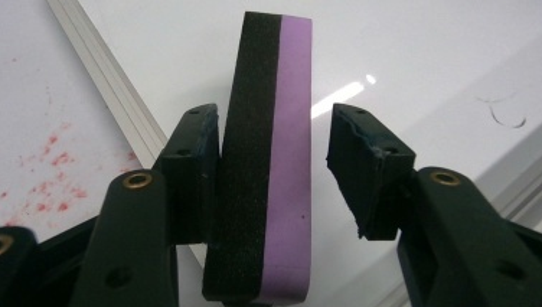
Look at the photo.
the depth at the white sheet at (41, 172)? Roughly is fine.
15 cm
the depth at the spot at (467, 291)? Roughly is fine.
5 cm
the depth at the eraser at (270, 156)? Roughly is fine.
11 cm
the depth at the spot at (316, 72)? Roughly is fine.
18 cm
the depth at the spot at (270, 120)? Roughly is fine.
12 cm
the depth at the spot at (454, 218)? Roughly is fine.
7 cm
